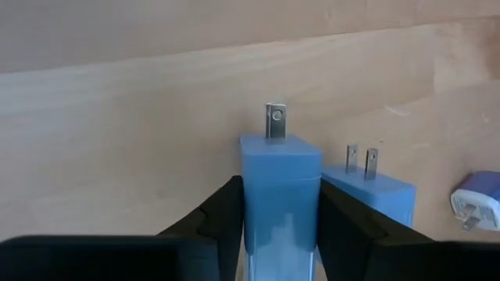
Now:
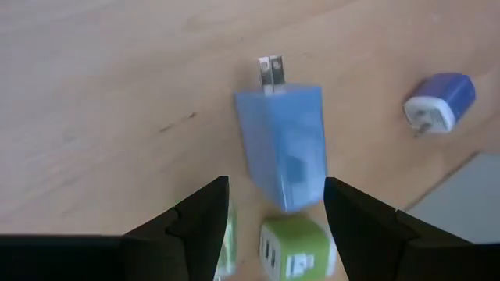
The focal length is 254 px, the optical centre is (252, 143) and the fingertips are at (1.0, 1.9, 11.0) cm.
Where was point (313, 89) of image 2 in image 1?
[405, 186]
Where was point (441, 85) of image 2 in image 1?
[490, 183]
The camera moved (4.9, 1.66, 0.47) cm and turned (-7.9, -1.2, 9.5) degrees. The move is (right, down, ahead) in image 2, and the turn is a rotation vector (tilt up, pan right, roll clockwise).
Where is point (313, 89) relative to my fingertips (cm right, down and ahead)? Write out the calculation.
Match in image 1: (405, 186)
Lens distortion: small
Without the rotation = (405, 186) rotated by (7.9, 1.2, -9.5) degrees = (413, 125)
Parallax in x = 413 − 313 = 100 px
Pixels from centre = 413 − 252 = 161 px
Depth = (focal length × move right − pixels from centre × move ahead) ÷ parallax = (254 × 4.9 − 161 × 0.47) ÷ 100 = (1244.6 − 75.67) ÷ 100 = 1168.93 ÷ 100 = 11.7 cm
Right of the camera = (x − centre x) × depth ÷ focal length = (313 − 252) × 11.7 ÷ 254 = 2.8 cm
Down from the camera = (y − centre y) × depth ÷ focal length = (89 − 143) × 11.7 ÷ 254 = -2.5 cm
From the fingertips = (right, down, depth) − fingertips = (2.8, -2.5, 11.7) − (1.0, 1.9, 11.0) = (1.8, -4.4, 0.7) cm
Between the fingers? no
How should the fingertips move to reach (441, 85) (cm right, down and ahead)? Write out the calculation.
Match in image 1: (490, 183)
Lens distortion: small
Without the rotation = (490, 183) rotated by (7.9, 1.2, -9.5) degrees = (500, 107)
Parallax in x = 500 − 441 = 59 px
Pixels from centre = 500 − 252 = 248 px
Depth = (focal length × move right − pixels from centre × move ahead) ÷ parallax = (254 × 4.9 − 248 × 0.47) ÷ 59 = (1244.6 − 116.56) ÷ 59 = 1128.04 ÷ 59 = 19.1 cm
Right of the camera ≈ 14.4 cm
Down from the camera ≈ -4.4 cm
From the fingertips = (right, down, depth) − fingertips = (14.4, -4.4, 19.1) − (1.0, 1.9, 11.0) = (13.4, -6.3, 8.1) cm
Between the fingers? no
